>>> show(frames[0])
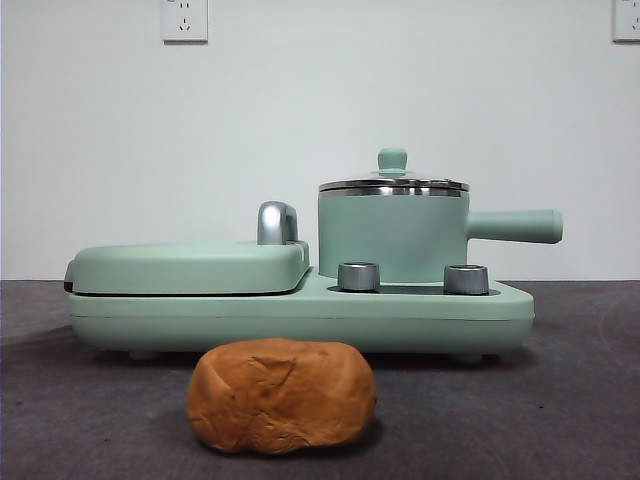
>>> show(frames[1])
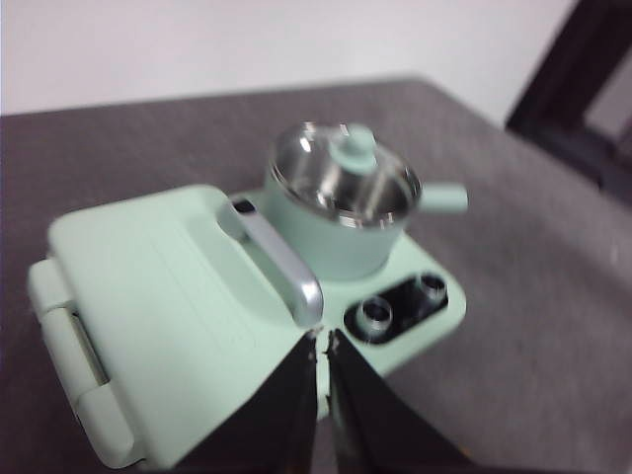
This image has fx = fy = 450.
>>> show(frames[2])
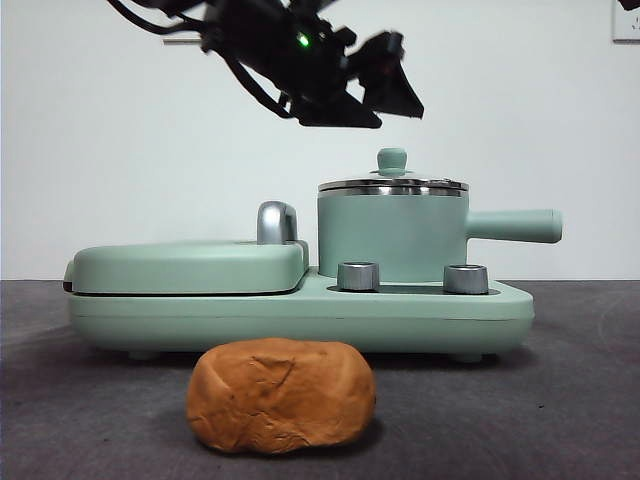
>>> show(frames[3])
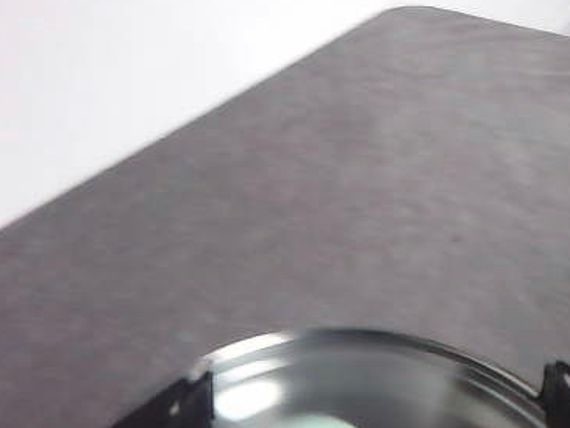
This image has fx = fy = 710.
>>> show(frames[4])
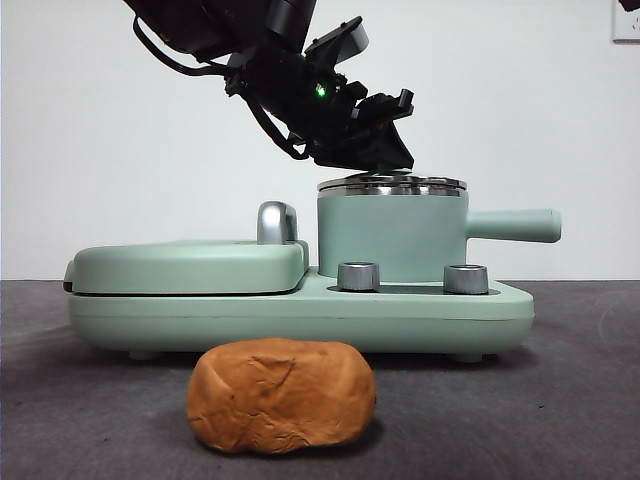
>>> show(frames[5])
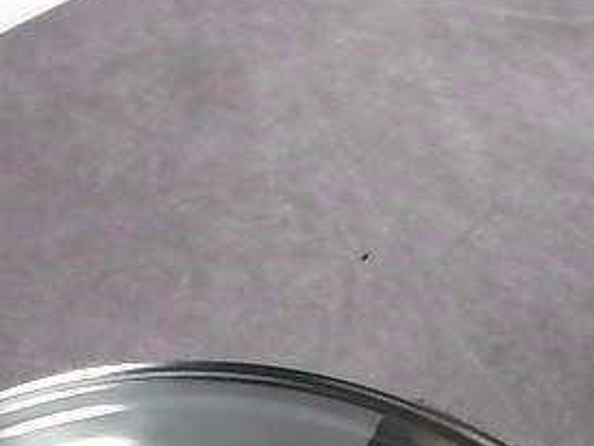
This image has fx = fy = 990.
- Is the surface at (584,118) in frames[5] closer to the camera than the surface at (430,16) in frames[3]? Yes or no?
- yes
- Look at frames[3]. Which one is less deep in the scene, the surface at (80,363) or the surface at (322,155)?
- the surface at (80,363)
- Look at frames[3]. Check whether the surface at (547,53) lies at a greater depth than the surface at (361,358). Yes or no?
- yes
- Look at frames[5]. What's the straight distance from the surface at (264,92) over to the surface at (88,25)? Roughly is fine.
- roughly 5 in
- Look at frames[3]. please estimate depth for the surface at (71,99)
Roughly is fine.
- roughly 22 in
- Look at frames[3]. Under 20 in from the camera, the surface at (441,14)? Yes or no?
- no
